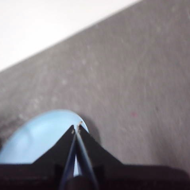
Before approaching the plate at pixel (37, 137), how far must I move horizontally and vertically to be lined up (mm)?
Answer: 79 millimeters left / 145 millimeters down
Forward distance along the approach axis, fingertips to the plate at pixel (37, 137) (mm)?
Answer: 201 millimeters
